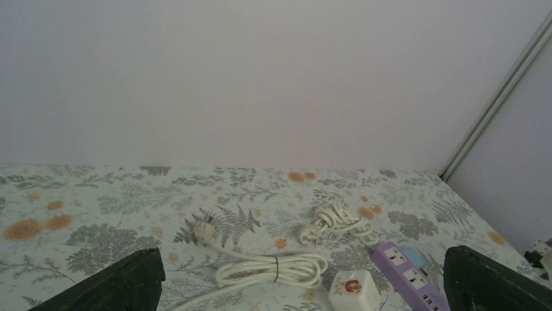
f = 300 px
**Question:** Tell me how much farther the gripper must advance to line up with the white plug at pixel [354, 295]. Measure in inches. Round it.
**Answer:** 9 in

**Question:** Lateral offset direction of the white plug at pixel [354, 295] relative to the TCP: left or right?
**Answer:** right

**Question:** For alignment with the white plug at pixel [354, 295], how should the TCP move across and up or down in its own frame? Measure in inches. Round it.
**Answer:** right 3 in, then down 11 in

